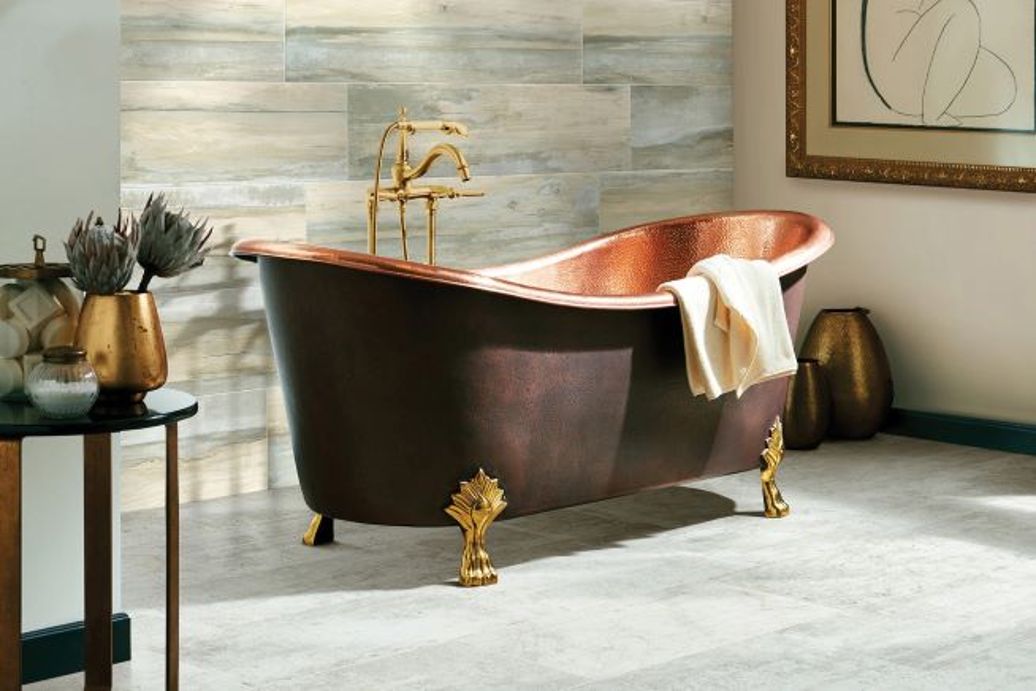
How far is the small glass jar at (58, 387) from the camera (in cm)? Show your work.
Edges: (25, 382), (99, 382)
Physical size ≈ 10.9 cm
Size in the image = 99 - 25 = 74 px
Focal length ≈ 2420 px
Depth = focal length × physical size / size in the image = 2420 × 10.9 / 74 = 356.5 cm
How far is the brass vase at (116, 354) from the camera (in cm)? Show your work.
Edges: (124, 290), (124, 404)
Physical size ≈ 17.7 cm
Size in the image = 404 - 290 = 114 px
Depth = focal length × physical size / size in the image = 2420 × 17.7 / 114 = 375.7 cm
